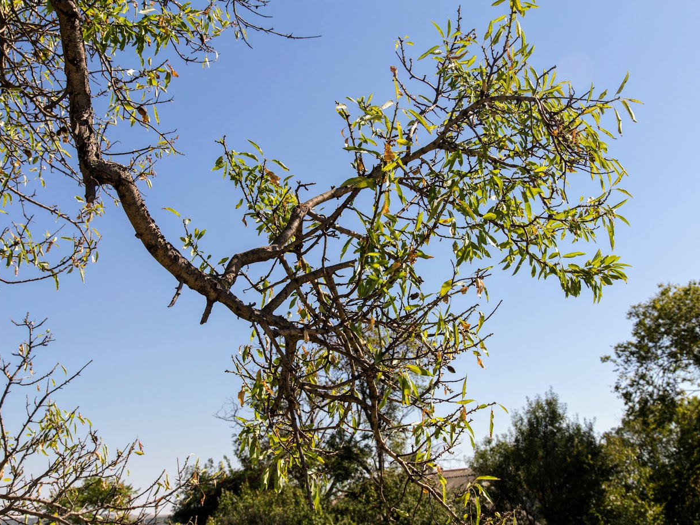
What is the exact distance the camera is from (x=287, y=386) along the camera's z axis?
178 cm

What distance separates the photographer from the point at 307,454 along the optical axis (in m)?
1.94

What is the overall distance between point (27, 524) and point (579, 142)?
3004 mm

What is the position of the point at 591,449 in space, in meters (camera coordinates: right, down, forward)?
(6.68, 5.17, 15.31)

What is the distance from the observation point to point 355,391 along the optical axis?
1863 millimetres

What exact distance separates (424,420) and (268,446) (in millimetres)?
664

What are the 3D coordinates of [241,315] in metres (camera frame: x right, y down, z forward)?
(-0.32, 0.16, 1.63)

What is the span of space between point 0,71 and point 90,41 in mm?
445

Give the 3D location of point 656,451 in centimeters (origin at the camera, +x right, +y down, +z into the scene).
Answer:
(796, 491, 1436)

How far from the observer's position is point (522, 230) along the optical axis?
6.29 feet

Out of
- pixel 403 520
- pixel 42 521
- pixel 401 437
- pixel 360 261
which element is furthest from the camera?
pixel 401 437

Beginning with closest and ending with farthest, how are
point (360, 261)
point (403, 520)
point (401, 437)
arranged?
1. point (360, 261)
2. point (403, 520)
3. point (401, 437)

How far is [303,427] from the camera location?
2.01 m

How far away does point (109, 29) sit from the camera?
2.65m

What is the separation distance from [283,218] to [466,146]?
774 mm

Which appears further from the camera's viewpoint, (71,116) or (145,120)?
(145,120)

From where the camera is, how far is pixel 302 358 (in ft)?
7.33

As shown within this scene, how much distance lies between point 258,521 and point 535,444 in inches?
341

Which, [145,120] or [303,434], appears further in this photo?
[145,120]

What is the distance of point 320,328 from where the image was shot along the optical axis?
1699 millimetres

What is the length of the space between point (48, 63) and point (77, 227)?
95 centimetres

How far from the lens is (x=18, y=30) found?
2934 mm
